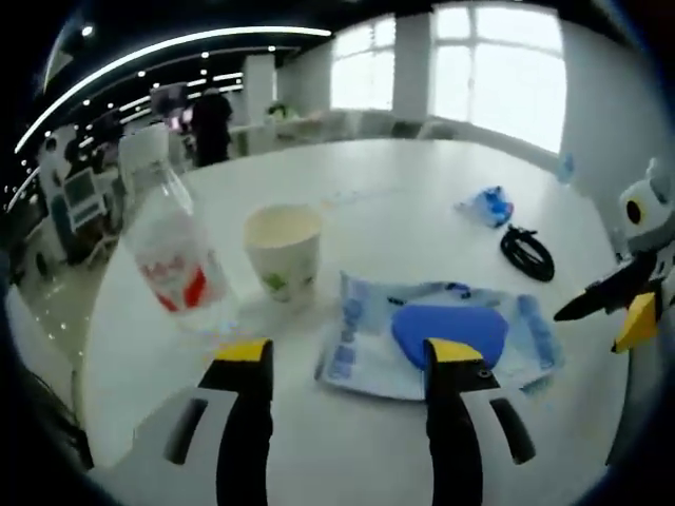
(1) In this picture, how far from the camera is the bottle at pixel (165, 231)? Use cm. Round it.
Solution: The camera is 9 cm from the bottle at pixel (165, 231).
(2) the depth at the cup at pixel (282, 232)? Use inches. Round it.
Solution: Somewhere near 7 in.
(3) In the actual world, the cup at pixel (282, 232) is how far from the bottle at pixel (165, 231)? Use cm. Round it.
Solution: Estimated: 9 cm.
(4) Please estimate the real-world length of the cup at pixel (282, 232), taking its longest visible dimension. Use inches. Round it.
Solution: 3 in or so.
